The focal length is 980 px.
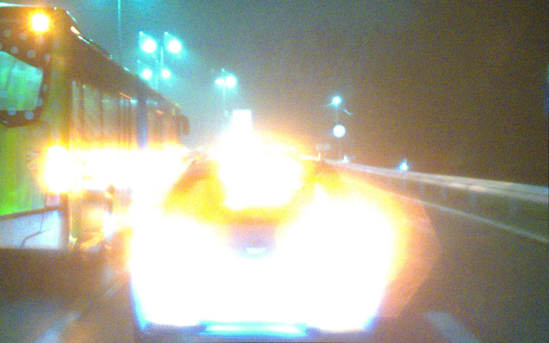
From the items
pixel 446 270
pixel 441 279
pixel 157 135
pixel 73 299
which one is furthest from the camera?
pixel 157 135

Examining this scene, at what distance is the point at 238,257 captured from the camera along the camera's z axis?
6.24m

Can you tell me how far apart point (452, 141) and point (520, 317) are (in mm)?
41122

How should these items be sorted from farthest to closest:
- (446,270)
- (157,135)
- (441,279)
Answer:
(157,135) > (446,270) > (441,279)

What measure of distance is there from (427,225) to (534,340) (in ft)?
39.4

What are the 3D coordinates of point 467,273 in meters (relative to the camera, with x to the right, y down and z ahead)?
(2.48, 1.33, 12.48)

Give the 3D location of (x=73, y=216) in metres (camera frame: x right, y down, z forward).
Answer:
(-2.16, 0.52, 10.64)

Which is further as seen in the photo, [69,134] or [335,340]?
[69,134]

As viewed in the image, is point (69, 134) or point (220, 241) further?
point (69, 134)

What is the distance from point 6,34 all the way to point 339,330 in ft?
19.4

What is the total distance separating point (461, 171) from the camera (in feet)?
145

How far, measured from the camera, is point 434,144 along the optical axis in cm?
5473

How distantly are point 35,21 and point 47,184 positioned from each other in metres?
1.74

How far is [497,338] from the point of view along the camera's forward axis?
8.09 m

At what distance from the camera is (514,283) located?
11822 millimetres

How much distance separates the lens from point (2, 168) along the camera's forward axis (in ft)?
34.4

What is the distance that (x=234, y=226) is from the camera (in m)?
6.26

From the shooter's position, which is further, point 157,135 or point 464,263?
point 157,135

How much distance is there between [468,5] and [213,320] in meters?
28.3

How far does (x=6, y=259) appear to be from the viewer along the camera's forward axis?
10.5 meters

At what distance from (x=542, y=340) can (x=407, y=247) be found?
7494 mm

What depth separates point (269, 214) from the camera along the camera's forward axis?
636 cm

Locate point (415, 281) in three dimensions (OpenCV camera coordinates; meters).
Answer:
(1.70, 1.35, 11.64)
